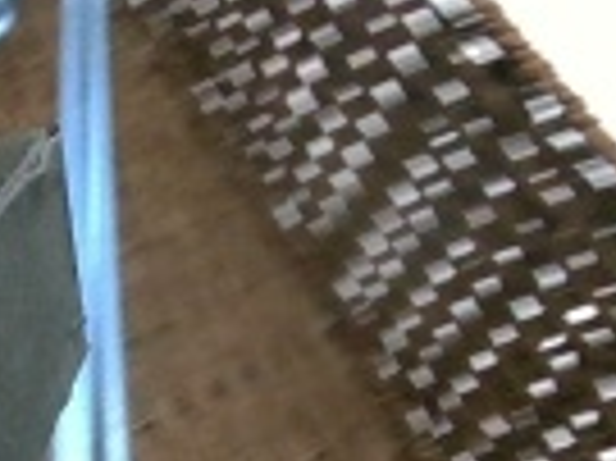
Please tell me the depth of the spot at (61, 308) as seen from the camera. (in cm) Tell me briefly. -> It's roughly 10.9 cm from the lens.
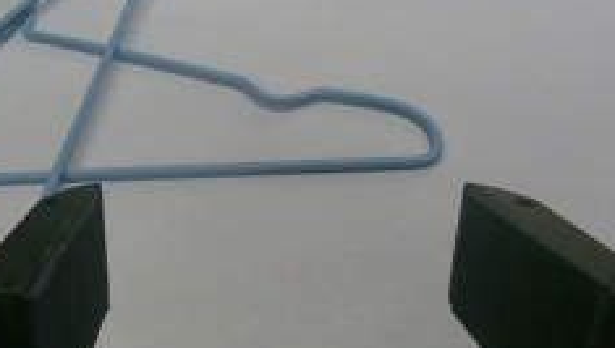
Please tell me the depth of the spot at (320, 53) as seen from the camera. (in cm) Tell me briefly. -> It's roughly 26.5 cm from the lens.
